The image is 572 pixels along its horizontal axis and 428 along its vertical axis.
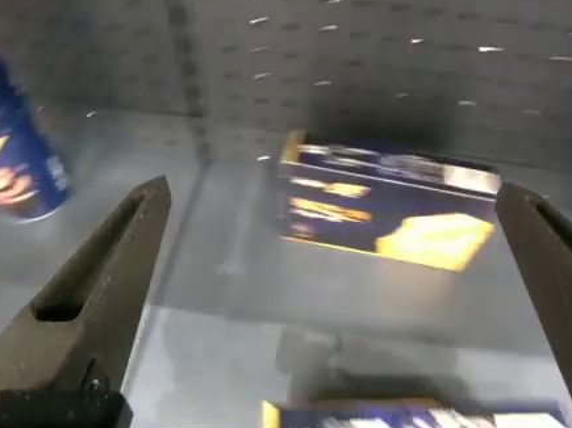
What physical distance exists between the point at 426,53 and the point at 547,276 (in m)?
0.327

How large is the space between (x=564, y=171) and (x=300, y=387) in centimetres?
34.0

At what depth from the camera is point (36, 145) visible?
39.0 cm

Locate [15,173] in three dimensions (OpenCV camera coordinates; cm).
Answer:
(-23.9, -3.6, 38.7)

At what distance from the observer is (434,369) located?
1.164ft

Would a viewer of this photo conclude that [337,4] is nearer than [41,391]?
No

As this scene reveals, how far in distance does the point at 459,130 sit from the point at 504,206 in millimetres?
338

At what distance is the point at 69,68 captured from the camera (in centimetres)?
41.2

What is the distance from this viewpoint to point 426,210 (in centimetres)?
35.1

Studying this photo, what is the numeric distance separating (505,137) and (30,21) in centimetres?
44.8

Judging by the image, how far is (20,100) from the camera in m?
0.372

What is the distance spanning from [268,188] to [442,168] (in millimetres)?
172

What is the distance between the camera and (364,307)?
1.257 feet

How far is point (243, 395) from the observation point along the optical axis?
34.4 cm

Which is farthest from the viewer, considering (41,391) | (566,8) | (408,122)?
(408,122)

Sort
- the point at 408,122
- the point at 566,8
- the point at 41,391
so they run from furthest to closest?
the point at 408,122 → the point at 566,8 → the point at 41,391

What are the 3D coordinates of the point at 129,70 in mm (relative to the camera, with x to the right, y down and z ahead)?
(-147, -135, 406)

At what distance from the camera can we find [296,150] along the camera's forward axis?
35.4cm

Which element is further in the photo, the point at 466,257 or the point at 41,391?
the point at 466,257

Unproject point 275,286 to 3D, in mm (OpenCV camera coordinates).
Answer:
(-9, 66, 389)

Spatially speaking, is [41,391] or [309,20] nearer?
[41,391]

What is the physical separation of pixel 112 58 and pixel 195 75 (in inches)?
2.96

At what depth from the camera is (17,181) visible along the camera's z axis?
39.4cm
